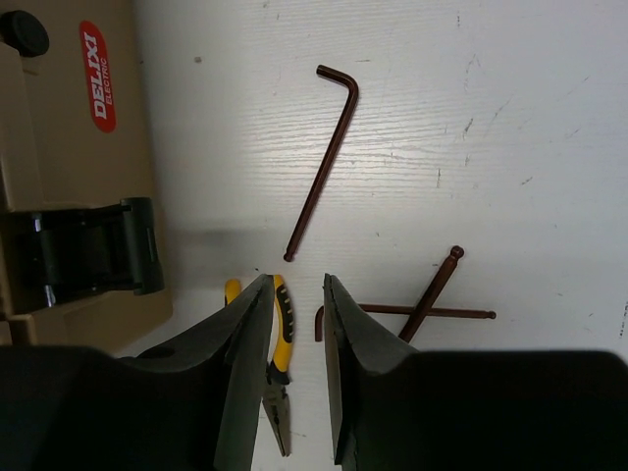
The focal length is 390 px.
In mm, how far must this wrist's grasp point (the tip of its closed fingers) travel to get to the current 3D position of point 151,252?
96

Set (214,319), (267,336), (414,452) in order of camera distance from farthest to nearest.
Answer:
(267,336) → (214,319) → (414,452)

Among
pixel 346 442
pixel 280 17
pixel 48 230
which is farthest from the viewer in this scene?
pixel 280 17

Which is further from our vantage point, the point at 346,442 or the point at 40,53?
the point at 40,53

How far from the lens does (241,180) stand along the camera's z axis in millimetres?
334

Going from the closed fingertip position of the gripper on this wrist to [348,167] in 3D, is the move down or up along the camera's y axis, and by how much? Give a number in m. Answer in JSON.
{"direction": "up", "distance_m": 0.077}

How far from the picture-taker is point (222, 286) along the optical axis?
1.139 ft

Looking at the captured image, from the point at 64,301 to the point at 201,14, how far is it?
0.852 ft

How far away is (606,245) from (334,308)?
10.79 inches

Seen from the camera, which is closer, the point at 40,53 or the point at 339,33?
the point at 40,53

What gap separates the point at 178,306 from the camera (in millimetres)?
358

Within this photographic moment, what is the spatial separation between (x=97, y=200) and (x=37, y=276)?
3.17 inches

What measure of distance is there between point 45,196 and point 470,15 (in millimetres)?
316

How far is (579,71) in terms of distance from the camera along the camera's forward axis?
0.276 m

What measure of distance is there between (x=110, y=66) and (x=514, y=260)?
0.347m

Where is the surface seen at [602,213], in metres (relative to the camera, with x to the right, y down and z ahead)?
(0.214, -0.021, 0.281)

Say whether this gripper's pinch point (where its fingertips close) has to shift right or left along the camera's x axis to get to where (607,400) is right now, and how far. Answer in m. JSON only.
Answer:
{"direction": "right", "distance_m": 0.030}

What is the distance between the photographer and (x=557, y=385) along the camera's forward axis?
0.106 feet

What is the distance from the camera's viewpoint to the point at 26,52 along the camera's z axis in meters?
0.214

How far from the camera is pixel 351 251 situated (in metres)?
0.321

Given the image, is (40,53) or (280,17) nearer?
(40,53)

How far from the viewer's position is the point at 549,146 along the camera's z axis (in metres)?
0.284

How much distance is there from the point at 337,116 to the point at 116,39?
0.187 metres

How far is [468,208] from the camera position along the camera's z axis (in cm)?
29.9

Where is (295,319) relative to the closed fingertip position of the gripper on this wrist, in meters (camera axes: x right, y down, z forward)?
(-0.010, 0.051, 0.186)

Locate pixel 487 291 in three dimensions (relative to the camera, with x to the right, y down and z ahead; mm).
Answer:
(137, 40, 302)

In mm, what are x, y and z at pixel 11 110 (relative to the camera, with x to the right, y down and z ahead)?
(-149, -64, 186)
